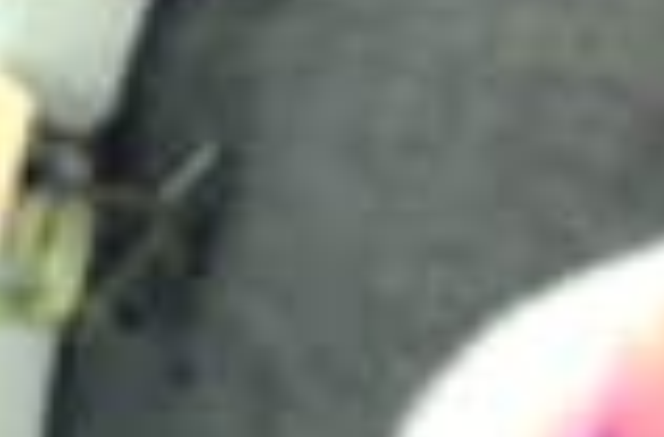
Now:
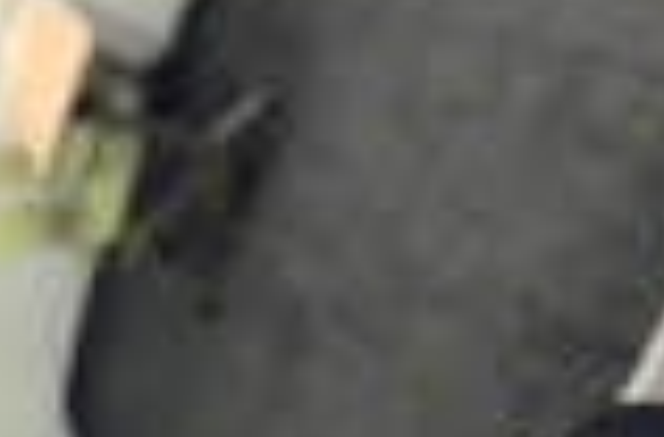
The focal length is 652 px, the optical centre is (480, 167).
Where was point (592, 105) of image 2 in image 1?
[550, 126]
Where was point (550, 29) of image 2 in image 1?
[493, 58]
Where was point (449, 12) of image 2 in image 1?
[392, 51]
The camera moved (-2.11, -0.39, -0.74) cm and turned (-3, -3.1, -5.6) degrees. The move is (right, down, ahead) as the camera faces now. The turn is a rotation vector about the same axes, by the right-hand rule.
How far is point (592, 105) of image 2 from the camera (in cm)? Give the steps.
Match in image 1: (550, 126)
Lens distortion: small
Corrected for the turn = (550, 126) rotated by (3, 3.1, 5.6) degrees = (592, 100)
Shift in y = 100 - 105 = -5 px, too small to triangulate
Estimated depth: about 130.1 cm
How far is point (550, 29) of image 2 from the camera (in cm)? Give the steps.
Match in image 1: (493, 58)
Lens distortion: small
Corrected for the turn = (493, 58) rotated by (3, 3.1, 5.6) degrees = (541, 26)
Shift in x = 541 - 550 = -9 px, too small to triangulate
Estimated depth: about 140.7 cm
